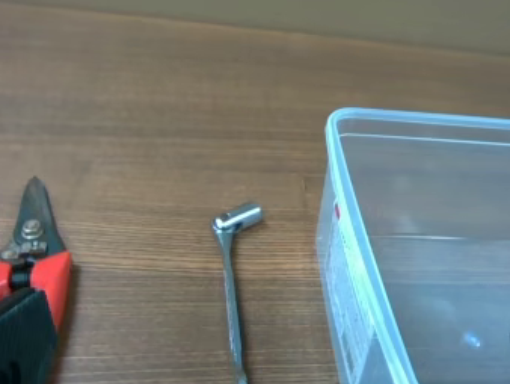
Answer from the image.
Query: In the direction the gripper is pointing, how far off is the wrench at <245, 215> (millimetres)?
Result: 201 millimetres
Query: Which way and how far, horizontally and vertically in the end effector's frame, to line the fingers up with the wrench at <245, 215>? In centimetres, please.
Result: 2.8 centimetres left, 11.7 centimetres down
